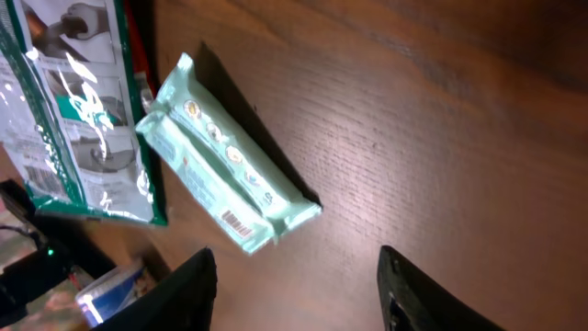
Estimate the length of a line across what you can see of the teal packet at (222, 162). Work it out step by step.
Actual size: about 12.9 cm
Edge pixels: (160, 91), (285, 234)
Size in the image = sqrt((285 - 160)^2 + (234 - 91)^2) = 190 px
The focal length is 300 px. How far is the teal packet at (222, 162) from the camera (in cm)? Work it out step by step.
Distance from the camera = focal length * actual size / size in the image = 300 * 12.9 / 190 = 20.4 cm
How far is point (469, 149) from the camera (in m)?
0.136
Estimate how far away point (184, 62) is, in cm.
17.8
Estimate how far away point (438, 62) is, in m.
0.128
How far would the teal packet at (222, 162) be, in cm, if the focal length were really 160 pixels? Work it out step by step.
Distance from the camera = focal length * actual size / size in the image = 160 * 12.9 / 190 = 10.9 cm
